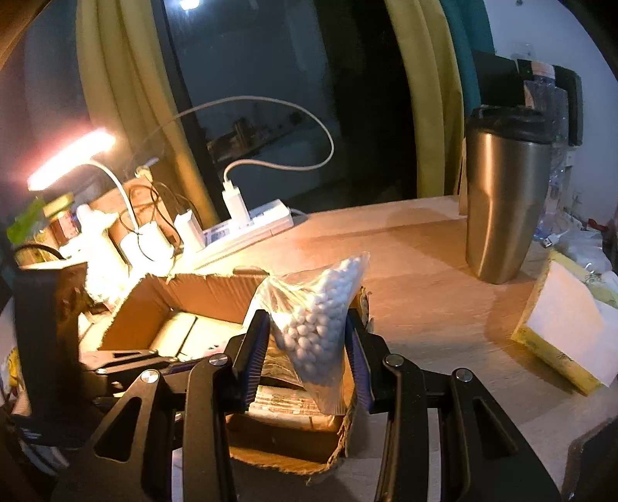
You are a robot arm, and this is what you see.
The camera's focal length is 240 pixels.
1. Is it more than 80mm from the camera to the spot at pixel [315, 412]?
Yes
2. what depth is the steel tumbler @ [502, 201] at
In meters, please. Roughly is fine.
Around 0.14m.
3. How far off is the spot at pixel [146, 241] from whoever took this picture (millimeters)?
Estimated at 367mm.
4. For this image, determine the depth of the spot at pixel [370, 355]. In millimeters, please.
82mm or so.
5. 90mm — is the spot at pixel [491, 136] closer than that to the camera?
No
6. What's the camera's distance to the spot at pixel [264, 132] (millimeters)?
Estimated at 667mm.
